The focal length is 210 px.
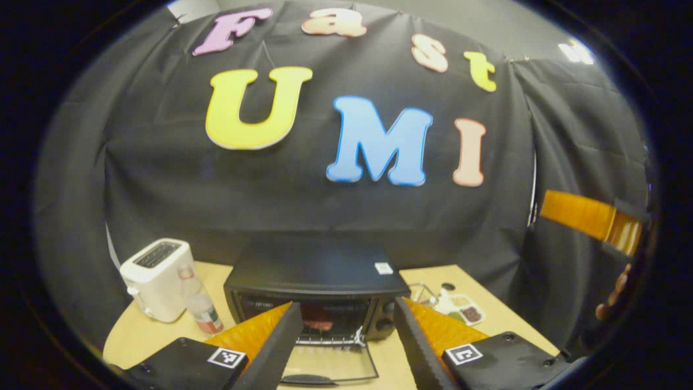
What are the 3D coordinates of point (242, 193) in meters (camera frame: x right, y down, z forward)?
(-0.323, -0.012, 0.594)

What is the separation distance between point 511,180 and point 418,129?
58.2 cm

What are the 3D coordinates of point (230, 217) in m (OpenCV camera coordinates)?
(-0.377, 0.078, 0.602)

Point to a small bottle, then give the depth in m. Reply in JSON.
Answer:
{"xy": [203, 307], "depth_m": 0.270}

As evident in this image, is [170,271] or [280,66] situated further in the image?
[280,66]

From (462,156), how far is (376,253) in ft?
1.836

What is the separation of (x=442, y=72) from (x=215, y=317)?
1139mm

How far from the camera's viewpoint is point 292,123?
584 millimetres

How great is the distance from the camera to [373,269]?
41.1 centimetres

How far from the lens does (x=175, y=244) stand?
0.435 metres

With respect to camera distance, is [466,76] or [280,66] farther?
[466,76]

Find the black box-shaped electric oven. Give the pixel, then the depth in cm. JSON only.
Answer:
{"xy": [316, 278], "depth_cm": 36.0}

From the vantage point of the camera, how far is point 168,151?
0.506 m

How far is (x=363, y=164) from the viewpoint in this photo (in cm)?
66.6

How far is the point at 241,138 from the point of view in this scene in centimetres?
55.8

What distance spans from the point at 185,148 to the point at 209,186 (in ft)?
0.580

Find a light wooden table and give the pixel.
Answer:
(139, 337)

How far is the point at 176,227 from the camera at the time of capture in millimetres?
570

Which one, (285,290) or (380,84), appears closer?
(285,290)

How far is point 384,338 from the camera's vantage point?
1.265 ft

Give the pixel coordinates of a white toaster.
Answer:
(156, 278)
